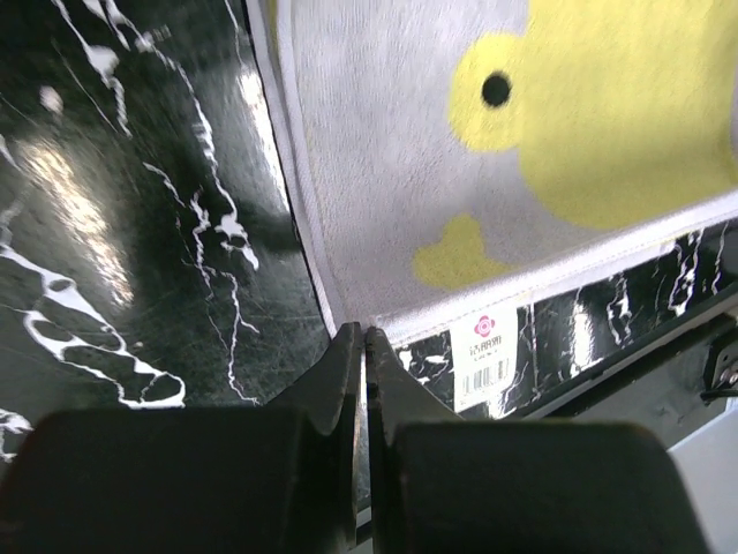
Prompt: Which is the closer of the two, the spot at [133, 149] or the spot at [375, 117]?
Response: spot at [133, 149]

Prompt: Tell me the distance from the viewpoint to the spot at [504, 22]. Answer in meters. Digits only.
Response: 0.187

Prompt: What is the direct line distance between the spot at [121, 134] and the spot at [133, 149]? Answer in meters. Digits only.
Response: 0.006

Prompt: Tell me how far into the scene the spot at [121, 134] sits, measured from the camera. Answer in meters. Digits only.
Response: 0.156

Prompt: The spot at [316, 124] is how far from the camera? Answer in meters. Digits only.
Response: 0.178

